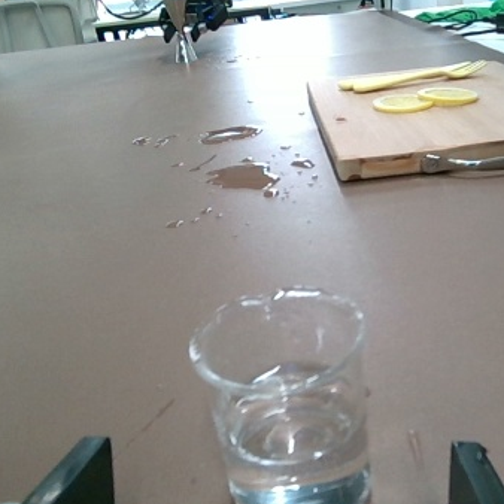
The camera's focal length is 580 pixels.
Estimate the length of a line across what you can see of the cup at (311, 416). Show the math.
Real size ≈ 5.6 cm
Edge pixels: (213, 420), (365, 414)
Size in the image = √((365 - 213)² + (420 - 414)²) = 152 px
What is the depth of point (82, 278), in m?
0.330
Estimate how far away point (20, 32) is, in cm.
250.2
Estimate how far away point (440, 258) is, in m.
0.310
